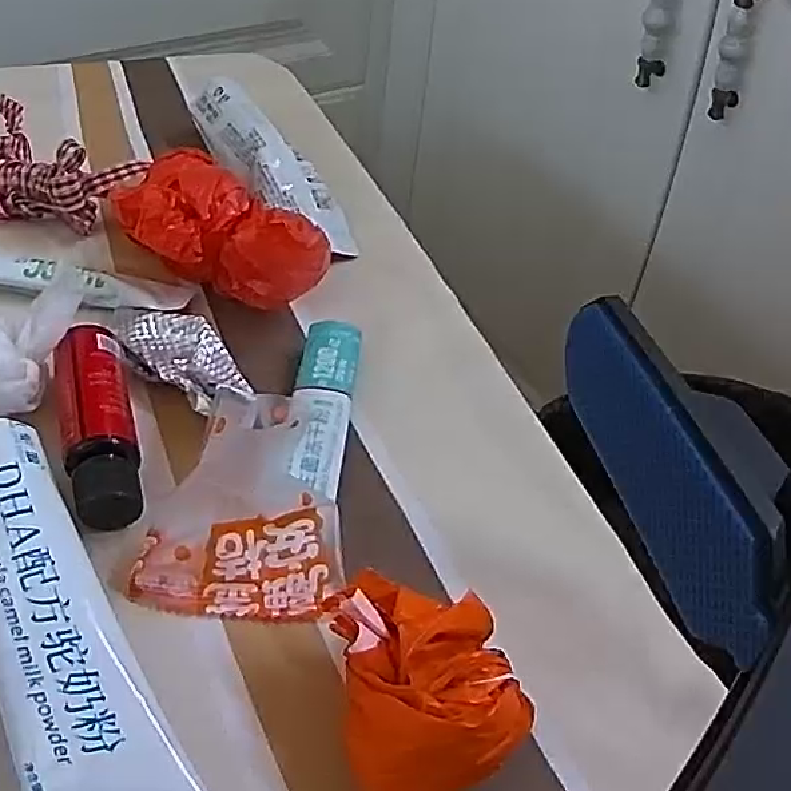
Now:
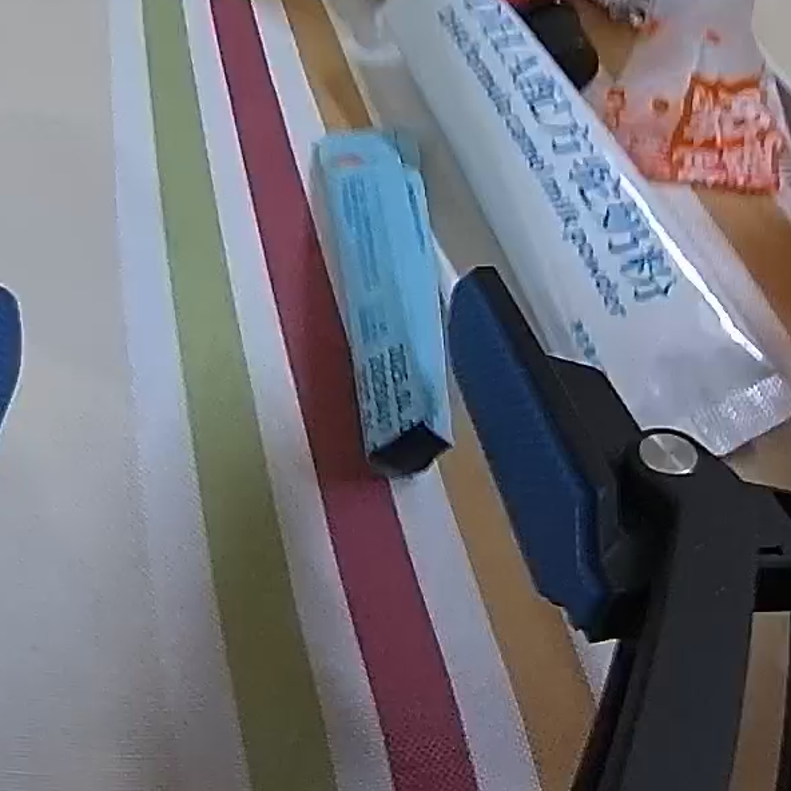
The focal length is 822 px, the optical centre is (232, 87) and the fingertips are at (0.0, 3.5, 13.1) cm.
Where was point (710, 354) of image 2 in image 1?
out of view
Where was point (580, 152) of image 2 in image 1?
[56, 623]
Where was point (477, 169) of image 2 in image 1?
out of view
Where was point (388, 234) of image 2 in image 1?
out of view
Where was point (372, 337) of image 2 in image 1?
out of view
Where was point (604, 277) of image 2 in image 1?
[56, 732]
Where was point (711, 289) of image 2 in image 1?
[173, 740]
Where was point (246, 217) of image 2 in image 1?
out of view
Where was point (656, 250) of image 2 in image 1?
[109, 712]
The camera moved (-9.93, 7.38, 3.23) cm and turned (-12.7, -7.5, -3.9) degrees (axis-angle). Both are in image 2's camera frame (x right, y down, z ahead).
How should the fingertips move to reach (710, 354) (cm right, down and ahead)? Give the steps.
In image 1: out of view, so can't triangulate
Depth ≈ 13.0 cm
Right of the camera ≈ 9.0 cm
Down from the camera ≈ 5.0 cm
From the fingertips = (right, down, depth) − fingertips = (9.0, 5.0, 13.0) − (0.0, 3.5, 13.1) = (9.0, 1.5, -0.1) cm
Is that point where the fingertips would close? no
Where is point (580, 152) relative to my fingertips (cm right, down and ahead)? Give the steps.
In image 1: (56, 623)
Lens distortion: too large to triangulate
Depth ≈ 16.0 cm
Right of the camera ≈ 7.3 cm
Down from the camera ≈ 1.4 cm
From the fingertips = (right, down, depth) − fingertips = (7.3, 1.4, 16.0) − (0.0, 3.5, 13.1) = (7.3, -2.1, 2.9) cm
Is that point where the fingertips would close? no
